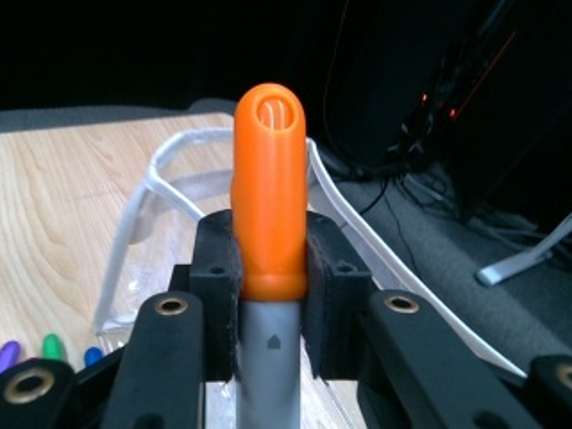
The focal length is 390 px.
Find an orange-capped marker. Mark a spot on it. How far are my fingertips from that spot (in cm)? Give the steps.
Where the fingertips would meet: pixel (262, 244), depth ≈ 11.2 cm
Orange-capped marker: pixel (267, 192), depth ≈ 8.8 cm
Forward = object depth - fingertip depth = 8.8 - 11.2 = -2.4 cm
Right of the fingertips ≈ -0.1 cm
Down from the fingertips ≈ -1.4 cm
Distance = √(forward² + right² + down²) = √((-2.4)² + (-0.1)² + (-1.4)²) = 2.8 cm
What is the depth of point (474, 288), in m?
1.49
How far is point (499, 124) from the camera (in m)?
1.64
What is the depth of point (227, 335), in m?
0.08
